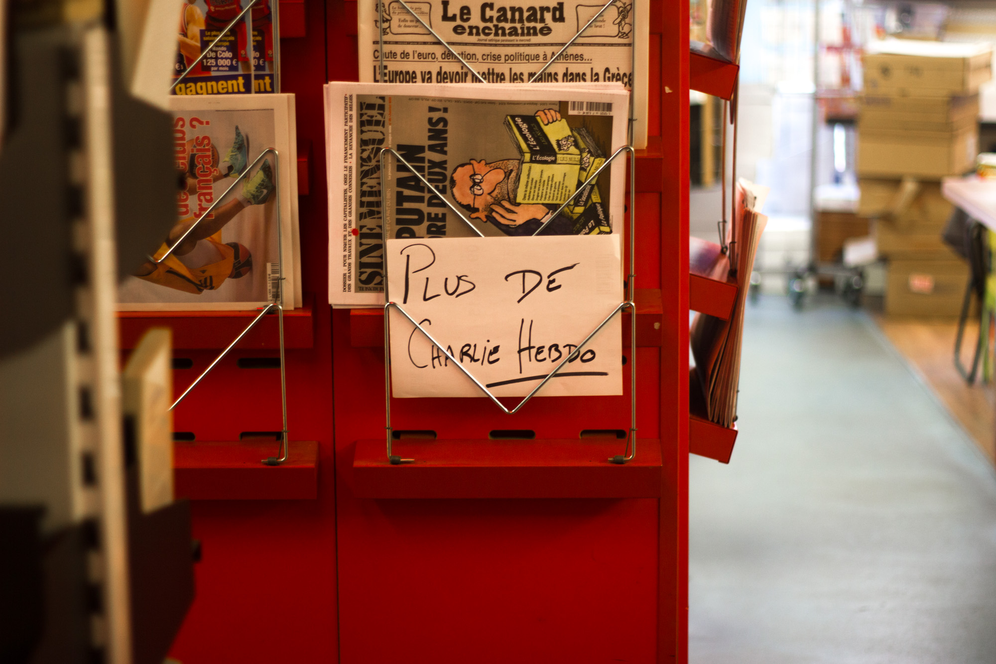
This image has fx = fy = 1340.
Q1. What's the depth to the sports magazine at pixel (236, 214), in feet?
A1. The depth is 5 ft.

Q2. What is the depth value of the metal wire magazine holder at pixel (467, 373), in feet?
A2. I'd say 5 ft.

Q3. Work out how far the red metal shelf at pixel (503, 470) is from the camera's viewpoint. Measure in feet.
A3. I'd estimate 5 ft.

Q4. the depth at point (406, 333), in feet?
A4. That's 5 ft.

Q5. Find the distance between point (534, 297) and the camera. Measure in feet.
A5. Depth: 5 ft.

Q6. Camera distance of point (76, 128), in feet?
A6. The camera is 3 ft from point (76, 128).

